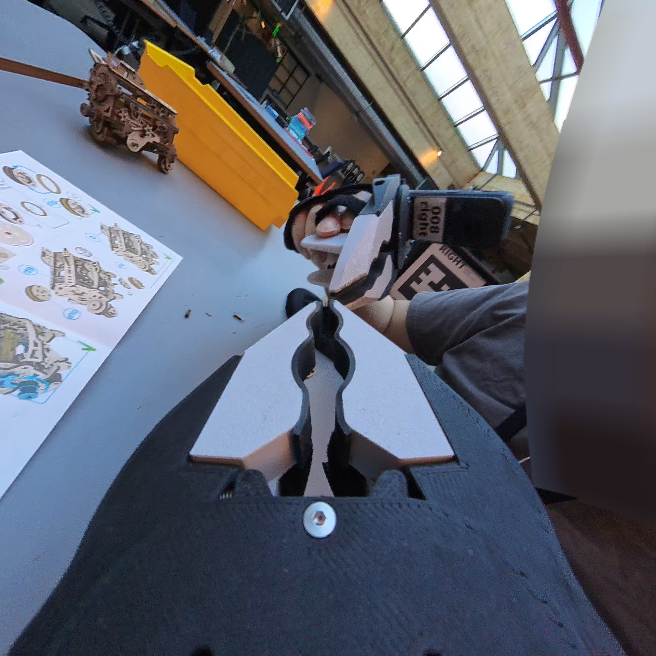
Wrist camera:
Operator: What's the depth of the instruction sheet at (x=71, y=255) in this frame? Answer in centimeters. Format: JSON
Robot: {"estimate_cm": 19.8}
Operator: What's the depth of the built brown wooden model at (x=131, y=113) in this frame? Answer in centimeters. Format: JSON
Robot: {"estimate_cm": 31.9}
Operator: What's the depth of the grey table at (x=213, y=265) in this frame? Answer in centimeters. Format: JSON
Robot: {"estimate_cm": 33.2}
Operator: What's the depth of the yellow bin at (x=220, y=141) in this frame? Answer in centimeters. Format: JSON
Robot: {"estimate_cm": 44.7}
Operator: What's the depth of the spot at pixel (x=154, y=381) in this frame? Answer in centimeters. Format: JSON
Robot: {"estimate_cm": 18.6}
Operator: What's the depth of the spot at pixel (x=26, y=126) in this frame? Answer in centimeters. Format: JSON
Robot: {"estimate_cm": 25.4}
